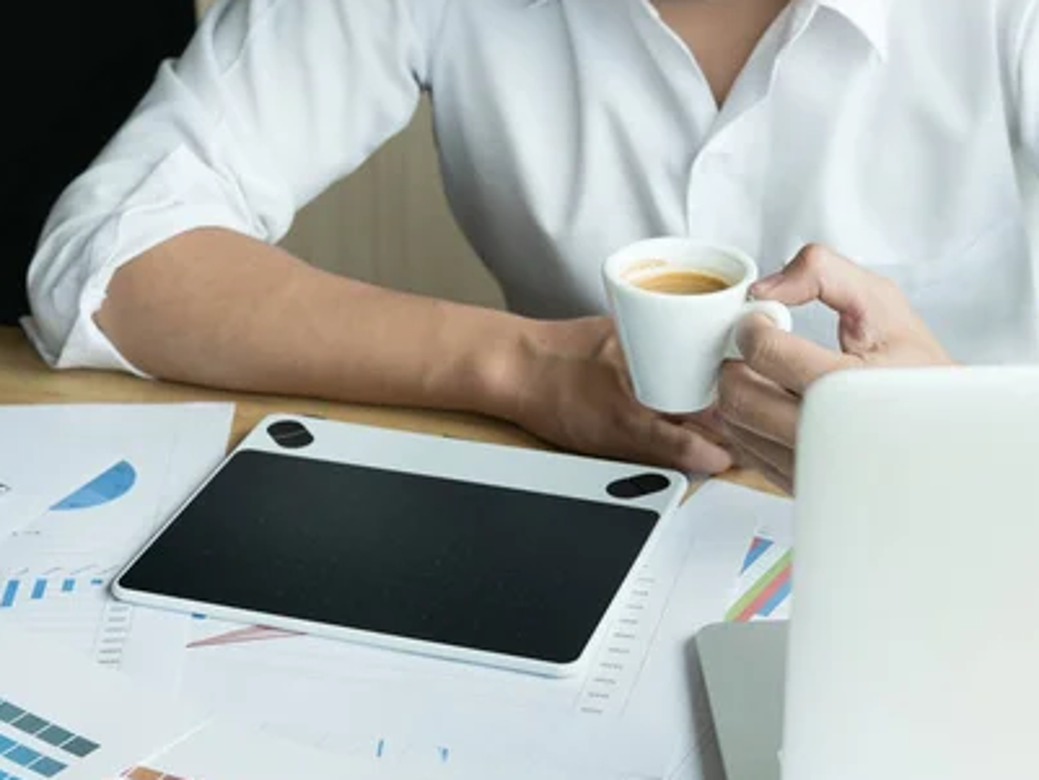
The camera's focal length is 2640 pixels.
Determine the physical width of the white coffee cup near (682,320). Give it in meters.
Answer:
roughly 0.073m
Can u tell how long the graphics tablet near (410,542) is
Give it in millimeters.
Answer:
Best guess, 215mm.
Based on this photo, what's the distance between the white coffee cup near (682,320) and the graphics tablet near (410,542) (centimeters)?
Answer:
Roughly 16.4cm in a straight line.
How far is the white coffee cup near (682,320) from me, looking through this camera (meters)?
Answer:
About 1.085m.
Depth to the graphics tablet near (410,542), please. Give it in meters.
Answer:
1.152m, roughly.
